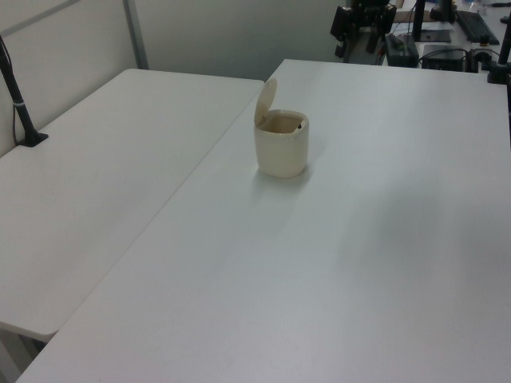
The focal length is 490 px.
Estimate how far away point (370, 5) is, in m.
0.958
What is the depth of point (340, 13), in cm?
97.4
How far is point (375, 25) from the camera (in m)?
1.019
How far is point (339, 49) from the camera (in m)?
1.026
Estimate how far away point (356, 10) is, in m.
0.976
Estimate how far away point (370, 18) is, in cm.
100.5
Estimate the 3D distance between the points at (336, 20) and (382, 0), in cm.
9.4
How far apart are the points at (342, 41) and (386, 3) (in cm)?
11.2
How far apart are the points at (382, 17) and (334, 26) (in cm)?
12.5
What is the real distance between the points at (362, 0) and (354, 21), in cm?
4.8
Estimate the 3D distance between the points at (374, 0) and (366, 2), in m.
0.016
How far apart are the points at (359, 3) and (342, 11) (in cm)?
3.7
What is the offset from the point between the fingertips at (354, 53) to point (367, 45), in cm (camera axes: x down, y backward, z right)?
-2.2, -1.4, 3.3
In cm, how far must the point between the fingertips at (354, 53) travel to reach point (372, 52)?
4.3
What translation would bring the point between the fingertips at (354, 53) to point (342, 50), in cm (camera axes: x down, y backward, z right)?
0.4, 3.8, -3.1
